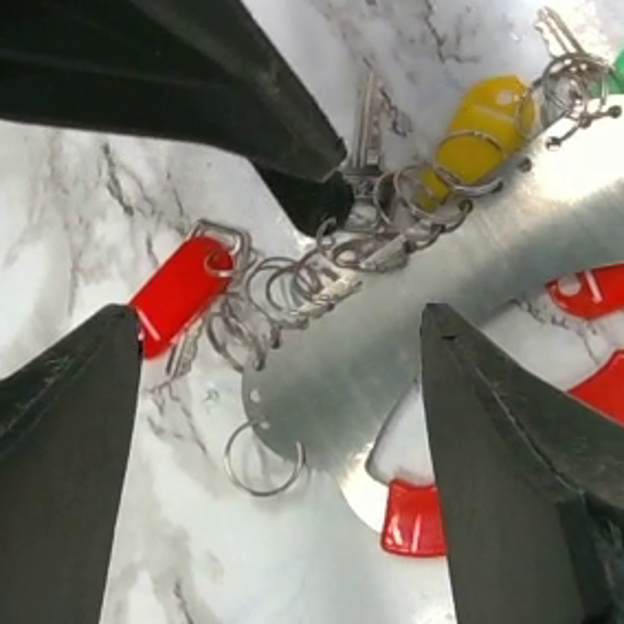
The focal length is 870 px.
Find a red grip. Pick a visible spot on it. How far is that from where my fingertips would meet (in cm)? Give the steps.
Where the fingertips would meet: pixel (275, 325), depth ≈ 14.9 cm
Red grip: pixel (409, 535), depth ≈ 24.1 cm
Forward = object depth - fingertip depth = 24.1 - 14.9 = 9.2 cm
Right of the fingertips ≈ 3.4 cm
Down from the fingertips ≈ 7.1 cm
Total distance = √(forward² + right² + down²) = √(9.2² + 3.4² + 7.1²) = 12.1 cm
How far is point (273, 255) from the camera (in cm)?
28.0
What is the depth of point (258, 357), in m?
0.269
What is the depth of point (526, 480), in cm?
7.7
